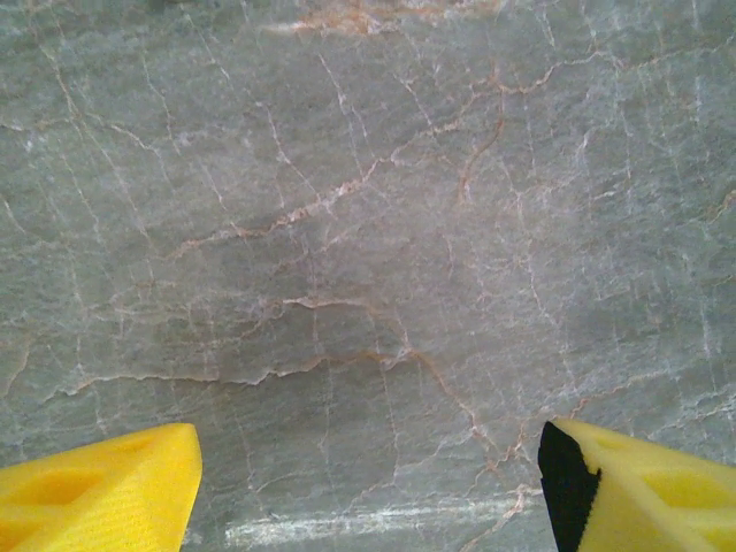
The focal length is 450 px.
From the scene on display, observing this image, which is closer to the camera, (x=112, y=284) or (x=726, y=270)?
(x=112, y=284)

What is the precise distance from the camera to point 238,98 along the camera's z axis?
0.419 feet

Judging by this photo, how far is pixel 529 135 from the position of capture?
5.74 inches

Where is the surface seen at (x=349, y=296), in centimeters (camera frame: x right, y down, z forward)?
(-0.4, 0.6, 13.7)

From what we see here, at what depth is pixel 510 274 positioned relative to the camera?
0.483ft

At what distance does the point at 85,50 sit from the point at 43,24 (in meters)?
0.01

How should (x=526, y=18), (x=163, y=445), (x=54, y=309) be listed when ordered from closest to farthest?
1. (x=163, y=445)
2. (x=54, y=309)
3. (x=526, y=18)

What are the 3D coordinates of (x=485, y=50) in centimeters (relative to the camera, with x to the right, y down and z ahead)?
(3.9, -7.1, 14.1)

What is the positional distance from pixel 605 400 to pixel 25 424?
0.18 meters

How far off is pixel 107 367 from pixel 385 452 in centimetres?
8.6

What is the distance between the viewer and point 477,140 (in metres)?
0.14

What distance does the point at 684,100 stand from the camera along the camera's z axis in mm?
156

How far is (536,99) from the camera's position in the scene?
5.73 inches

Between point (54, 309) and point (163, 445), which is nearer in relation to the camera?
point (163, 445)

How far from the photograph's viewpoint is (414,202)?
5.50 inches

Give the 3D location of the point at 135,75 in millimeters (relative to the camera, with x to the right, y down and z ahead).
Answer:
(-62, -55, 122)

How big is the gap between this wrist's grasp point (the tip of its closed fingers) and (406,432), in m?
0.05

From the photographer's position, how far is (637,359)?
15.9 centimetres

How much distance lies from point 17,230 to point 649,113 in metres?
0.20

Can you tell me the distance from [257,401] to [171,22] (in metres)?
0.11

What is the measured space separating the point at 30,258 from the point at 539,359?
6.11 inches

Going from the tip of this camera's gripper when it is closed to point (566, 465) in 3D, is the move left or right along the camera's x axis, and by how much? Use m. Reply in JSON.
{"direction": "right", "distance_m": 0.035}

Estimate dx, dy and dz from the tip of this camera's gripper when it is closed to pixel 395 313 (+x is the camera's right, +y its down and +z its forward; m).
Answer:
(0.009, -0.023, 0.047)

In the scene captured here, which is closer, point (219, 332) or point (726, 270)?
point (219, 332)

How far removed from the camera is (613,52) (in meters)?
0.15

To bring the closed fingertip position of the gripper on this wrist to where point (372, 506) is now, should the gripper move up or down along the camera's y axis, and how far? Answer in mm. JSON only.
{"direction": "down", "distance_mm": 38}

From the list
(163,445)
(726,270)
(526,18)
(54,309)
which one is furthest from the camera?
(726,270)
